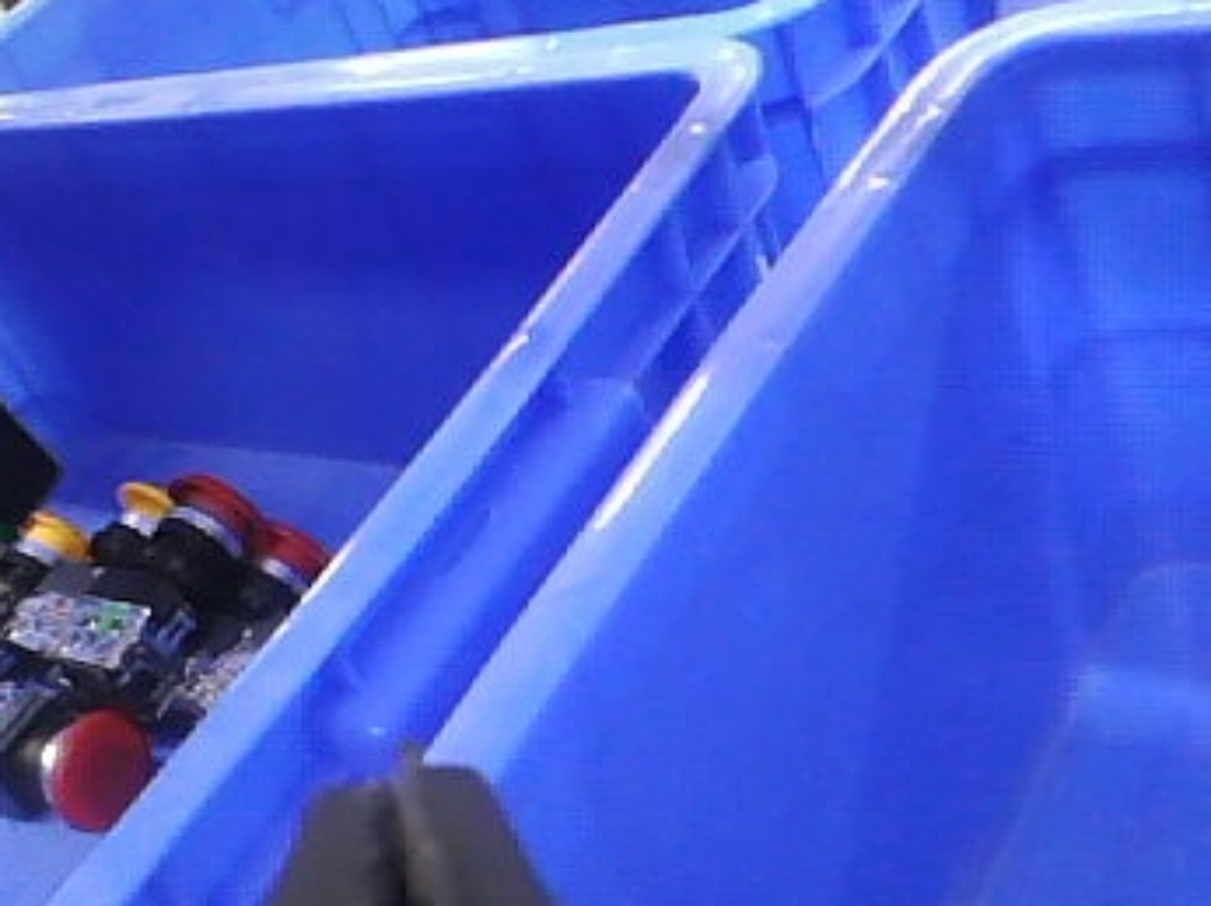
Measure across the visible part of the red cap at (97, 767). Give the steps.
Actual span: about 3.6 cm
Edge pixels: (57, 808), (139, 726)
Span in the image = sqrt((139 - 57)^2 + (808 - 726)^2) = 116 px
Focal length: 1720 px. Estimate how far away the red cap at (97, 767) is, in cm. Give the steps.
Distance from the camera = focal length * actual span / span in the image = 1720 * 3.6 / 116 = 53.4 cm
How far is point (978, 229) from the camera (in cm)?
38.4
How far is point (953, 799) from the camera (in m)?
0.39
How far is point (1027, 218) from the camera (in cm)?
39.7
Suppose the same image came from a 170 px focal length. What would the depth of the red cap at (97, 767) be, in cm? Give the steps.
Distance from the camera = focal length * actual span / span in the image = 170 * 3.6 / 116 = 5.3 cm
